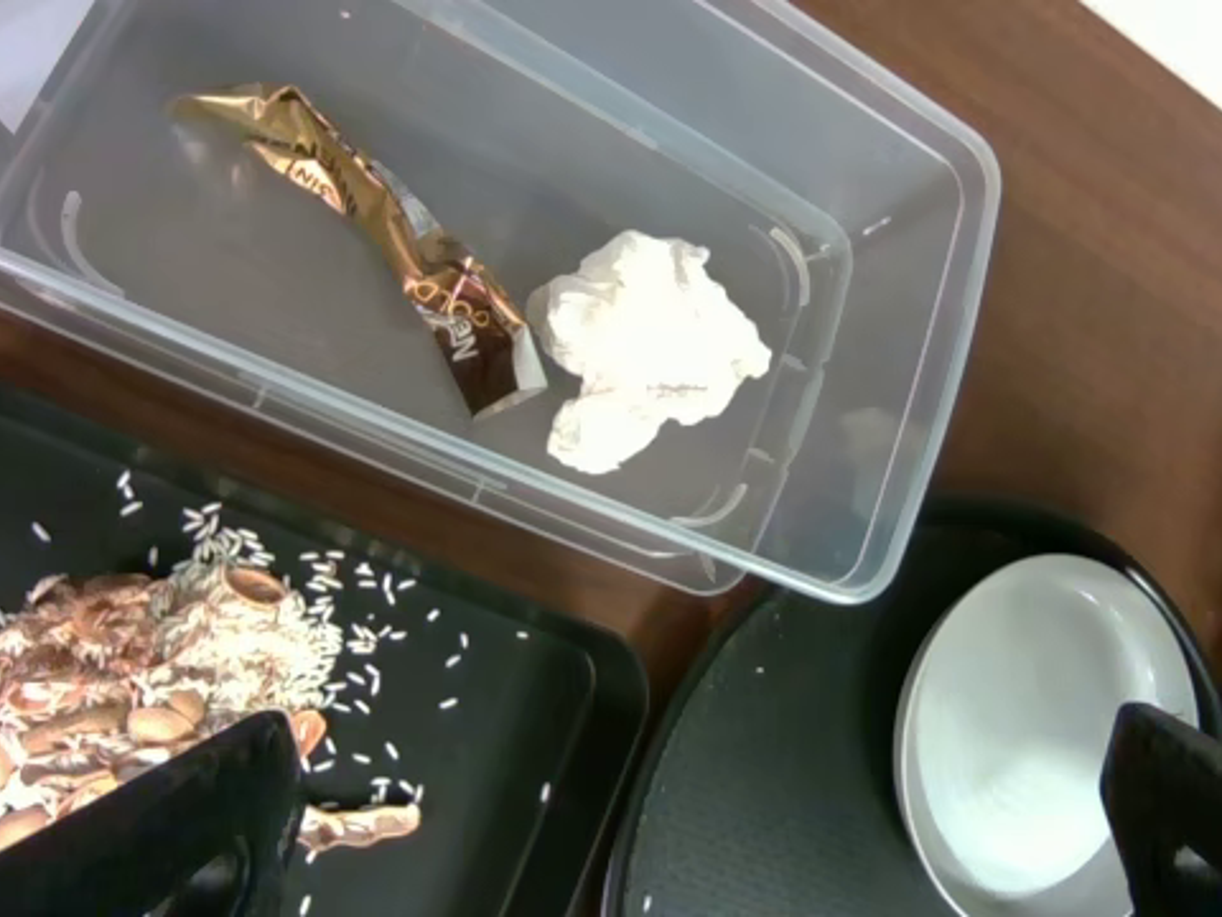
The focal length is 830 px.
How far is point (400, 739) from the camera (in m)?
0.31
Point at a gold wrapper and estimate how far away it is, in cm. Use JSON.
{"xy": [456, 294], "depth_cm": 30.2}
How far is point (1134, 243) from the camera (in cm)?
49.4
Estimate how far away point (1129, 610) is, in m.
0.43
